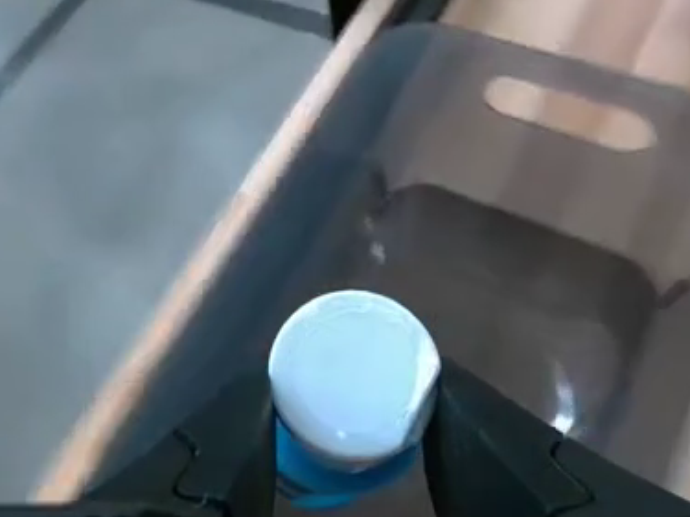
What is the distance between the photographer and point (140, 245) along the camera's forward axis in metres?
1.259

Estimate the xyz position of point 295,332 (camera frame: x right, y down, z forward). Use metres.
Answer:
(-0.008, 0.012, 0.093)

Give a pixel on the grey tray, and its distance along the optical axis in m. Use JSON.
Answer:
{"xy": [622, 232], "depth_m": 0.260}

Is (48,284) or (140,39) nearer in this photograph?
(48,284)

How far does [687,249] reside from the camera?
0.837ft

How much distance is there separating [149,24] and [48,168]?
19.36 inches

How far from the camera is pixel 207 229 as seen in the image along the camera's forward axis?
1259 mm

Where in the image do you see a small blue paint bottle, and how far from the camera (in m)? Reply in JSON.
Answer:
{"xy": [350, 398], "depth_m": 0.089}

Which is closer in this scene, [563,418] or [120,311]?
[563,418]

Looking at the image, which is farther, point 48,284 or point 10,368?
point 48,284

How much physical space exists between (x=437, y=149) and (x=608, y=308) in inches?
4.06

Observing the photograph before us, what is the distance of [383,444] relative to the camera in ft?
0.285

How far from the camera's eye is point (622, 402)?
0.228 m

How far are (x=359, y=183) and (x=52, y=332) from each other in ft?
3.634

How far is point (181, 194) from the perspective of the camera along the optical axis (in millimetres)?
1314

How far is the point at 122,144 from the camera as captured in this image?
140.2 cm

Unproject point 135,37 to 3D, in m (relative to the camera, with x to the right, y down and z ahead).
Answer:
(-0.560, -0.587, 1.571)

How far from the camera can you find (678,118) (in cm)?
28.4

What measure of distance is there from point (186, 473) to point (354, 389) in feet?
0.108
